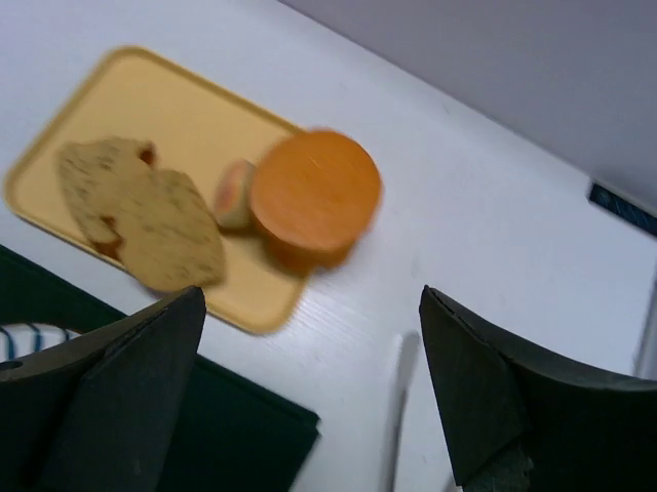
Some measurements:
### On the image's horizontal axis, does the orange cylinder fall left or right of the bread?
right

### Is the tray seen at <155, 92> farther than 33 inches from the gripper's fingertips by straight-line distance? (yes/no)
no

### Would 8 inches of travel straight ahead put the fingertips further forward than the bread? (yes/no)
yes

